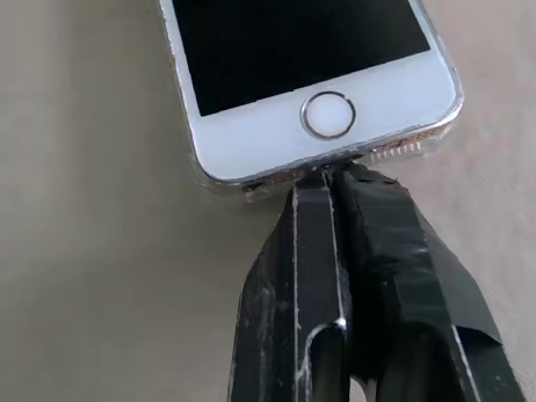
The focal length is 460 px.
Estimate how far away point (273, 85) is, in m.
0.10
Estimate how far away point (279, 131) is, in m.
0.09
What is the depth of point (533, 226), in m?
0.10
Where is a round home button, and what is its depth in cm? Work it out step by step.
Position in the image: (330, 116)
Edges: (301, 115), (355, 115)
Size in the image = 355 - 301 = 54 px
True size ~ 1.1 cm
Depth = focal length * true size / size in the image = 460 * 1.1 / 54 = 9.4 cm
